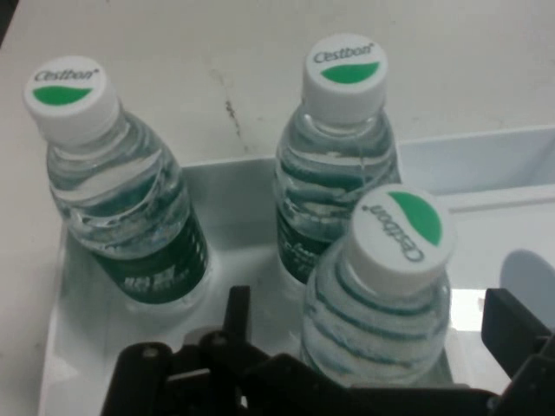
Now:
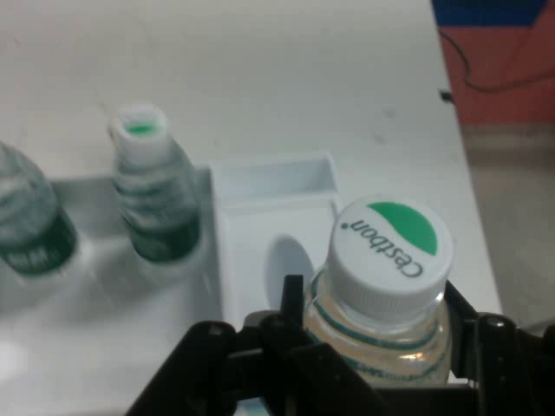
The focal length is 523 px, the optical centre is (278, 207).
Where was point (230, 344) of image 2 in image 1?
on the gripper
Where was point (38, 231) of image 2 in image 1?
[166, 241]
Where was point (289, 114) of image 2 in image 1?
[461, 81]
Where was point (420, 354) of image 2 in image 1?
out of view
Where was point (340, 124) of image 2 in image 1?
[535, 91]
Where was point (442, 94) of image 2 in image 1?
out of view
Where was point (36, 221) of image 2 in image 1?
[165, 226]
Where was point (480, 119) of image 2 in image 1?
out of view
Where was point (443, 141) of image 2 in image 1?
out of view
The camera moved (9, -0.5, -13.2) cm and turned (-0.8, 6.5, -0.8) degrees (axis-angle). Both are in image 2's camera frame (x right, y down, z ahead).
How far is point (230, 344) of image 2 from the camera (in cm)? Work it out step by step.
Match in image 1: it moves with the camera, so can't triangulate
Depth by eye ~ 12.9 cm
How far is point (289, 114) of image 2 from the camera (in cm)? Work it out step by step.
Match in image 1: (461, 81)
Lens distortion: small
Without the rotation = (461, 81) rotated by (0.8, -6.5, 0.8) degrees = (399, 80)
Shift in x = 399 - 289 = 110 px
Pixels from centre = 399 - 278 = 121 px
Depth = (focal length * move right - pixels from centre * move ahead) / shift = (523 * 9 - 121 * (-13.2)) / 110 = (4707 - (-1597.2)) / 110 = 6304.2 / 110 = 57.3 cm
